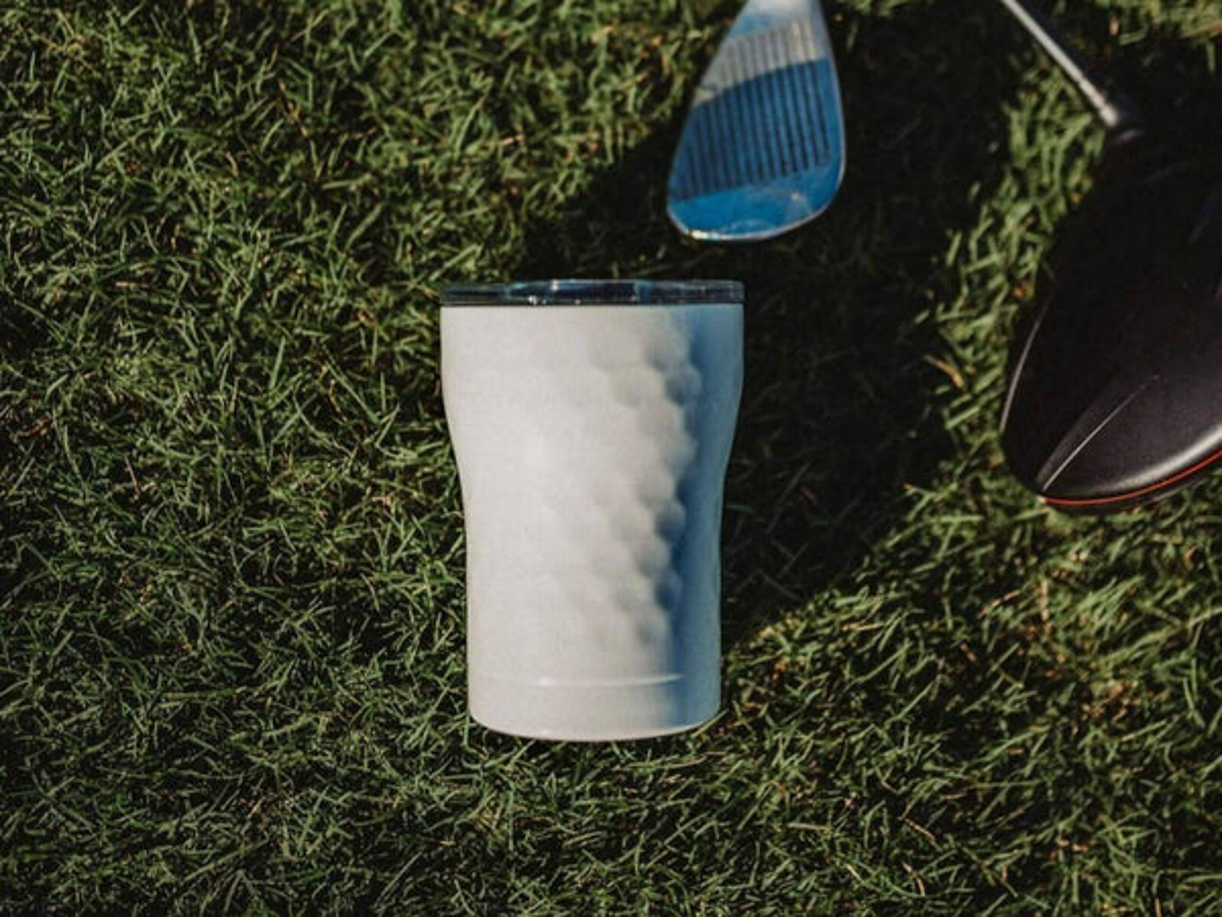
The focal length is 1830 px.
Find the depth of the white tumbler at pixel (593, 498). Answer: Its depth is about 49.9 cm.
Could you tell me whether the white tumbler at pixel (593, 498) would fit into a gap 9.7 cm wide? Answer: yes
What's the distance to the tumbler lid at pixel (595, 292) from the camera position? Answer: About 49.4 cm from the camera.
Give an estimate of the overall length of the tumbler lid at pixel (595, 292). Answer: 8.1 cm end to end.
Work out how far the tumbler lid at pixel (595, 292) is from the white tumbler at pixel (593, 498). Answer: Around 5.6 cm.
